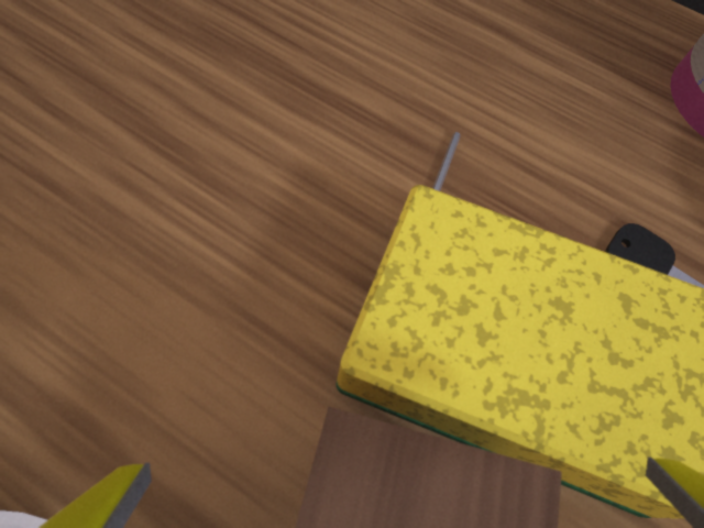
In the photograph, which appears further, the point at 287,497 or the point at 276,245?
the point at 276,245

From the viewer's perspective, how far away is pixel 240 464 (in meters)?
0.17

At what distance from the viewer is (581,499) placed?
0.17 m

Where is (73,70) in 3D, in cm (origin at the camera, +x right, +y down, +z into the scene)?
(-12.4, -8.6, 23.0)

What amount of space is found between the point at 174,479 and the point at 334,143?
0.14 meters

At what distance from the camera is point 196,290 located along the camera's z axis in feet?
0.62

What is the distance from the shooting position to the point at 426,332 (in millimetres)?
156

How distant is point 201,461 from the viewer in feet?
0.54

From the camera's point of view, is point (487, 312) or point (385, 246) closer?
point (487, 312)

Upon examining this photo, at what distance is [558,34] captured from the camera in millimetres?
265

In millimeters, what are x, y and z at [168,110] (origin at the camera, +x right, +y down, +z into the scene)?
(-80, -67, 225)

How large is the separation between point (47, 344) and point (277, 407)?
0.269ft

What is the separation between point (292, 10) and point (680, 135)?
0.641 ft

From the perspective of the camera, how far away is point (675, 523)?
0.553ft

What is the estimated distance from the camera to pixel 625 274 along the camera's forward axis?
17.0 centimetres

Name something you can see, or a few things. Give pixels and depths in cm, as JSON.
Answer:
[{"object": "sponge", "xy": [532, 350], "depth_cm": 15.6}, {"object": "key", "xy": [647, 251], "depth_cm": 20.9}]

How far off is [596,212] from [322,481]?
16.7 centimetres

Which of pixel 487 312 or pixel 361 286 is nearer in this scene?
pixel 487 312
